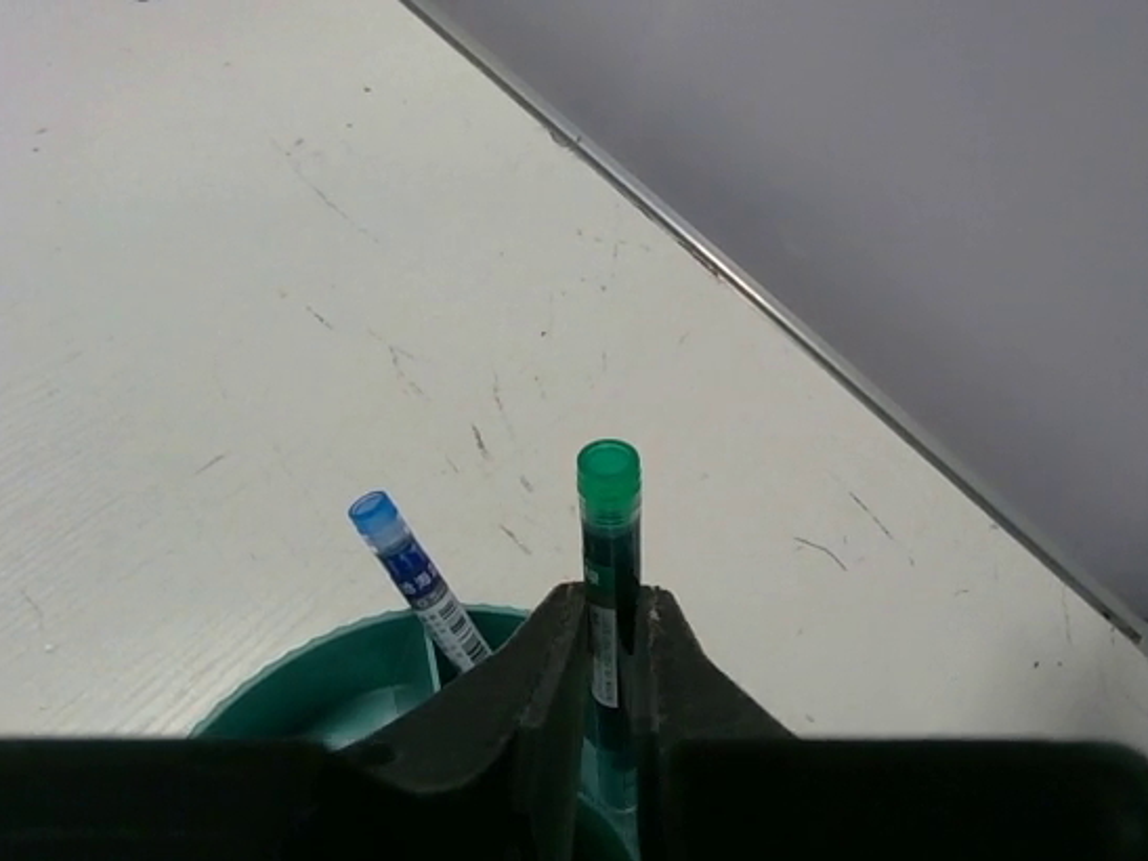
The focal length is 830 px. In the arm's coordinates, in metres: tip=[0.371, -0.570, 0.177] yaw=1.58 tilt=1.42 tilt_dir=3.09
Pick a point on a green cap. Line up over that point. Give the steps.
Green cap: pixel (620, 492)
Where the gripper would land: (613, 604)
Error right in the picture ≈ -0.008 m
Error up in the picture ≈ 0.008 m
Picture right, in the arm's axes = (cos(yaw), sin(yaw)) = (cos(1.58), sin(1.58)) = (-0.009, 1.000)
Picture up, in the arm's axes = (-sin(yaw), cos(yaw)) = (-1.000, -0.009)
Move = error right × picture right + error up × picture up = -0.008 × (-0.009, 1.000) + 0.008 × (-1.000, -0.009) = (-0.008, -0.008) m
New position = tip + move = (0.371, -0.570) + (-0.008, -0.008) = (0.363, -0.578) m
Length of the move = √((-0.008)² + (-0.008)²) = 0.011 m
Lined up before moving (within 0.02 m)? 0.011 < 0.02, so yes
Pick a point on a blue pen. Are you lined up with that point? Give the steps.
Blue pen: pixel (441, 599)
Where the gripper would land: (613, 604)
Error right in the picture ≈ -0.024 m
Error up in the picture ≈ 0.019 m
Picture right, in the arm's axes = (cos(yaw), sin(yaw)) = (cos(1.58), sin(1.58)) = (-0.009, 1.000)
Picture up, in the arm's axes = (-sin(yaw), cos(yaw)) = (-1.000, -0.009)
Move = error right × picture right + error up × picture up = -0.024 × (-0.009, 1.000) + 0.019 × (-1.000, -0.009) = (-0.019, -0.024) m
New position = tip + move = (0.371, -0.570) + (-0.019, -0.024) = (0.352, -0.594) m
Length of the move = √((-0.019)² + (-0.024)²) = 0.031 m
Lined up (within 0.02 m)? 0.031 ≥ 0.02, so no
